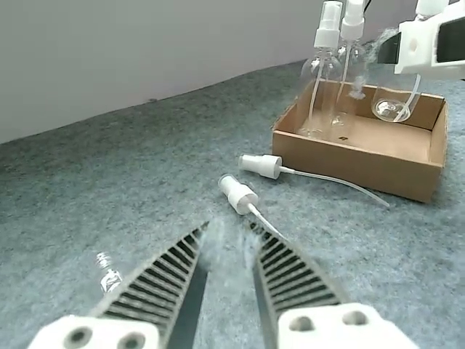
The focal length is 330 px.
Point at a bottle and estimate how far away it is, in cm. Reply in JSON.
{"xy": [322, 72], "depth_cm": 33.4}
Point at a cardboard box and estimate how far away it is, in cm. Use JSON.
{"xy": [397, 159], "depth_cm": 28.5}
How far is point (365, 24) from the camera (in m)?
0.647
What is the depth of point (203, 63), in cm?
50.5
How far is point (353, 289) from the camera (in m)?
0.232
